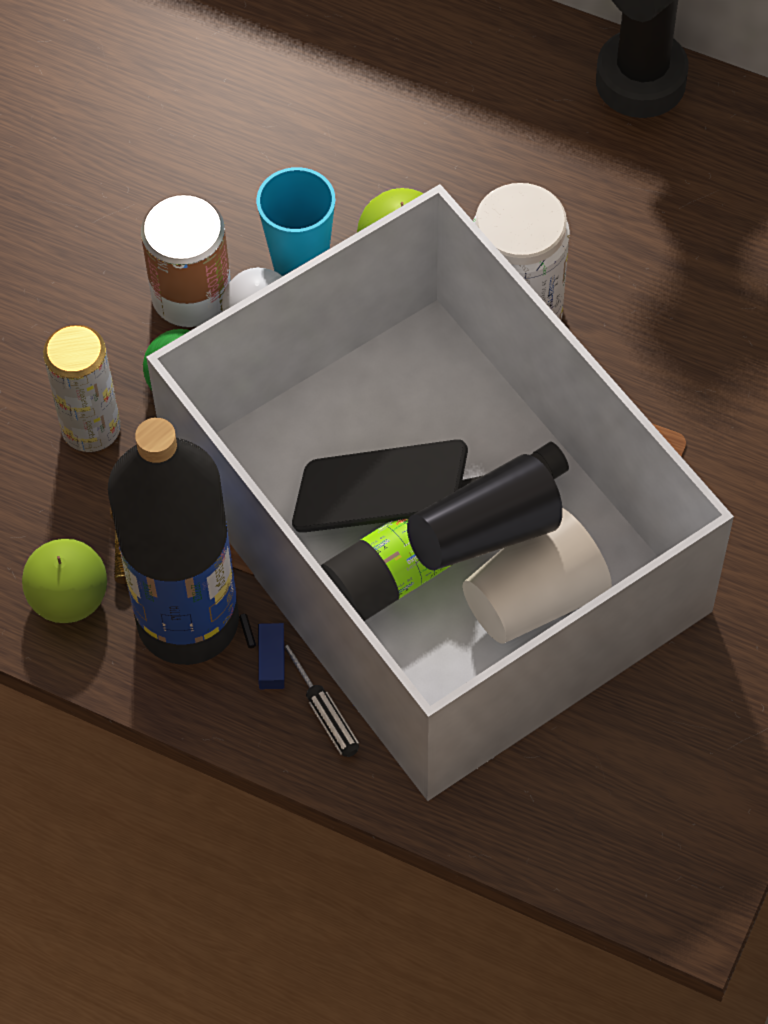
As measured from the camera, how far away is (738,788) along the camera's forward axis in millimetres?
2136

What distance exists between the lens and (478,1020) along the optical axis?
9.433 feet

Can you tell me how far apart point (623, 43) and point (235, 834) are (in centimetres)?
106.5

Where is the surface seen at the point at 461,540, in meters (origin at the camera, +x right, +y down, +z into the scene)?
(0.062, 0.023, 2.082)

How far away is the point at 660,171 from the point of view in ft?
7.993

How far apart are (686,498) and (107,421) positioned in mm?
516

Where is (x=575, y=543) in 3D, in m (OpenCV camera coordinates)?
(0.159, 0.026, 2.148)

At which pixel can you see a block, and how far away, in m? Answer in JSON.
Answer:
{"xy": [271, 656], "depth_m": 2.178}

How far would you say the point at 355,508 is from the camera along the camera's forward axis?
2.219m

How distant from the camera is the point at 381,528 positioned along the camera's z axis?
7.210 feet

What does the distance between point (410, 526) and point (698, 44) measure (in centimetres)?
66.7

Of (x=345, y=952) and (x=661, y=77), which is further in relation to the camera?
(x=345, y=952)

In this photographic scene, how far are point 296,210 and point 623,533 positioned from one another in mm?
424

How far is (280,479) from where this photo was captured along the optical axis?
227.8 cm

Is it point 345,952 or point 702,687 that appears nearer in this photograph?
point 702,687

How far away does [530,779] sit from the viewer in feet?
7.028

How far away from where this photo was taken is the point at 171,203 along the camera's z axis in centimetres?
229.1

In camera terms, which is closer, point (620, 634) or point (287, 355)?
point (620, 634)
